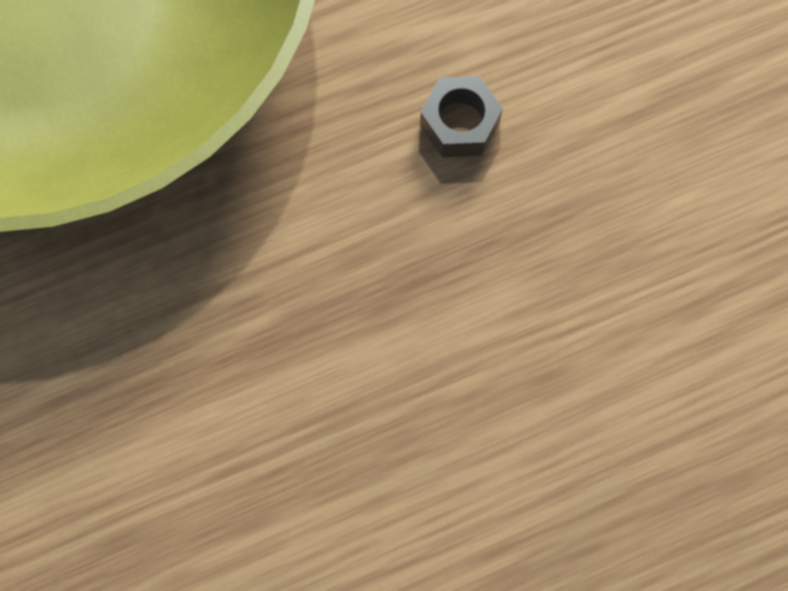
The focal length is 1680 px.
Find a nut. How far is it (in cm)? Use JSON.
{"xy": [465, 95], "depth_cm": 38.2}
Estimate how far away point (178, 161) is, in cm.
34.9
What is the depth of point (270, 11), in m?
0.37
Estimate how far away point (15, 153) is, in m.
0.38
